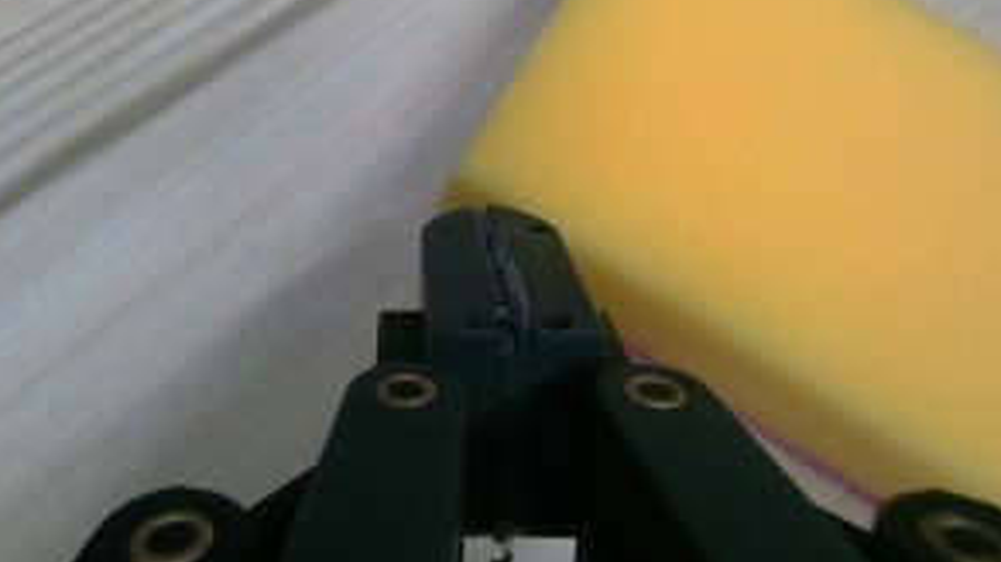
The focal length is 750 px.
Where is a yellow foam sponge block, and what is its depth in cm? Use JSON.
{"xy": [886, 289], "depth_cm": 11.1}
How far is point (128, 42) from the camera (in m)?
0.14
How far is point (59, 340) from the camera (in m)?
0.12
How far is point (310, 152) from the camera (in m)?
0.14
